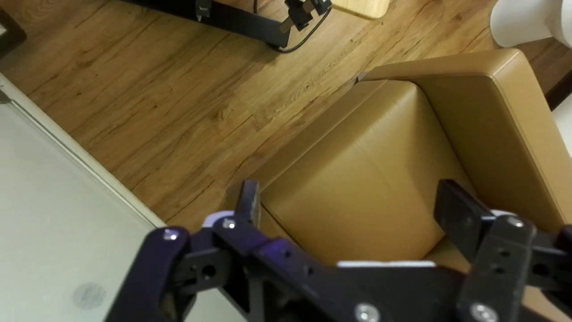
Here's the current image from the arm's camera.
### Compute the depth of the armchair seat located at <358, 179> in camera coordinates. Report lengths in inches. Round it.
36

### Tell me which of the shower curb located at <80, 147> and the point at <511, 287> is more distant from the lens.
shower curb located at <80, 147>

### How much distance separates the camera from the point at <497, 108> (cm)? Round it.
73

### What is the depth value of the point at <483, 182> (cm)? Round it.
98

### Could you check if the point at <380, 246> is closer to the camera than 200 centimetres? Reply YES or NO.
YES.

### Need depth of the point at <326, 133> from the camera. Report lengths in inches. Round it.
42

